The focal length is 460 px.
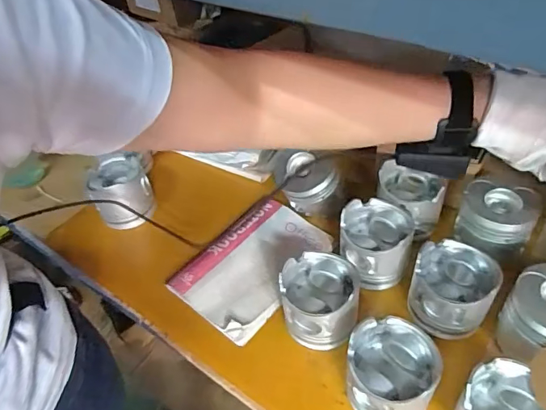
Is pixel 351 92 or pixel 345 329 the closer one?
pixel 351 92

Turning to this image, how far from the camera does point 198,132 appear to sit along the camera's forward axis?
310mm

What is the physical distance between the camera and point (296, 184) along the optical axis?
63.8 cm

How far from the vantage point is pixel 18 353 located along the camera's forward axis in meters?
0.410

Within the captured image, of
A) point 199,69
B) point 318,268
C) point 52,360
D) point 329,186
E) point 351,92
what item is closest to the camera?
point 199,69

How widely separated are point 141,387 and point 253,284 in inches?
24.04

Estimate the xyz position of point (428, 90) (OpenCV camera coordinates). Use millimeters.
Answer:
(132, -97, 388)

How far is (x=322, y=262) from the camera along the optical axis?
21.70 inches

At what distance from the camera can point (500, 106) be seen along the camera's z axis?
394mm

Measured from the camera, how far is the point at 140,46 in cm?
25.6

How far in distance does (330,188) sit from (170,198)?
0.939 feet

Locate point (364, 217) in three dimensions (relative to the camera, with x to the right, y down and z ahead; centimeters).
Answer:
(12.6, 1.7, 63.1)

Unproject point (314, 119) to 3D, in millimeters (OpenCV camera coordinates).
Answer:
(34, -70, 373)

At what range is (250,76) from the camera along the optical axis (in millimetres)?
346

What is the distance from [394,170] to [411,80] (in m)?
0.284

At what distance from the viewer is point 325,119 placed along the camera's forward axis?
0.376 meters

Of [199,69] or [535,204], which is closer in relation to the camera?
[199,69]

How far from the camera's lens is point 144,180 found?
732mm

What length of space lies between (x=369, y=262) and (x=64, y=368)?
0.358 meters

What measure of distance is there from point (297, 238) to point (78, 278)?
0.338 metres

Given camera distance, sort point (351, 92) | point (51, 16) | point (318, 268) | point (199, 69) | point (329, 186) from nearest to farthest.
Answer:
point (51, 16) < point (199, 69) < point (351, 92) < point (318, 268) < point (329, 186)

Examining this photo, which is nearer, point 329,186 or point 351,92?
point 351,92

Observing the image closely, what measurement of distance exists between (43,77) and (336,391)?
17.67 inches
